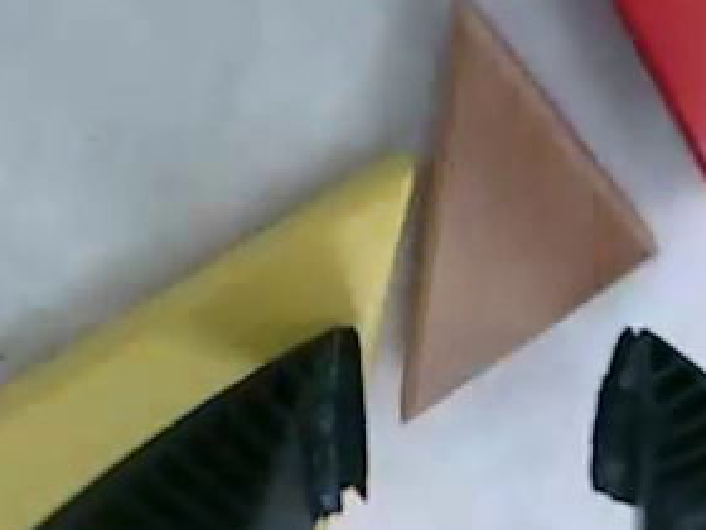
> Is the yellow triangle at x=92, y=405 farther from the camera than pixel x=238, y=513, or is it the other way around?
The yellow triangle at x=92, y=405
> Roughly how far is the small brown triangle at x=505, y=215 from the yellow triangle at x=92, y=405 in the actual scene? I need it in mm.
54 millimetres
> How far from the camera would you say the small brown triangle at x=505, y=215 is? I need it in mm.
129 millimetres
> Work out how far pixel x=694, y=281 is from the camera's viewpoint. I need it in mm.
142 millimetres
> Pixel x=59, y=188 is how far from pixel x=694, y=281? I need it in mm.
78 millimetres
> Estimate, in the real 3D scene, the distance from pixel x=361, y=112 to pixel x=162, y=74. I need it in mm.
23 millimetres
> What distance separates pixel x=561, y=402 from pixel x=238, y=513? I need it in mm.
61 millimetres
